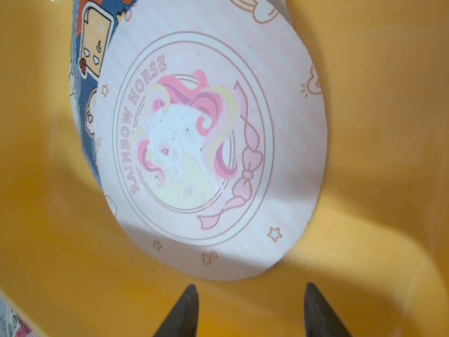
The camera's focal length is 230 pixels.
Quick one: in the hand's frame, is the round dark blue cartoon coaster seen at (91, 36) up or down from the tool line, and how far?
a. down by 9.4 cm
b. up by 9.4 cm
b
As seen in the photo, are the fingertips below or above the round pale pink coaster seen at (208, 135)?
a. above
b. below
b
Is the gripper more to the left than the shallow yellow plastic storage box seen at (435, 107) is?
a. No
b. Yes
b
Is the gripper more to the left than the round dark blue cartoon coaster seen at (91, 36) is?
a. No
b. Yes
a
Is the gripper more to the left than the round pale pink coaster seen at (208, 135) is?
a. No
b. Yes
a
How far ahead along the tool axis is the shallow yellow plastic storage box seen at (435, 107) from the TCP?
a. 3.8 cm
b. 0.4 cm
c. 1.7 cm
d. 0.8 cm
a
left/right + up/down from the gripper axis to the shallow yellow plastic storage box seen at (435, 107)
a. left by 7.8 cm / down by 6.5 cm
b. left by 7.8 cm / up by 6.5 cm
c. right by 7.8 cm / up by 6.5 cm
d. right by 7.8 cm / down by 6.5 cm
c
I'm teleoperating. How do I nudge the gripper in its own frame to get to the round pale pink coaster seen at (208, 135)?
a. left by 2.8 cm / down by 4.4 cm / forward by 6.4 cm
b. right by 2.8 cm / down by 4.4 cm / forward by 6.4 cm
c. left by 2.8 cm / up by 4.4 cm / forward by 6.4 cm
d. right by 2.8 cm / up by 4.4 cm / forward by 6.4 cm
c
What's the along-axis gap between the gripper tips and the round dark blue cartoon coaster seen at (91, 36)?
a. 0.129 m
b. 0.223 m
a
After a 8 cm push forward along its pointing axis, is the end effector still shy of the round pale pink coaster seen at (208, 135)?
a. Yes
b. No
b
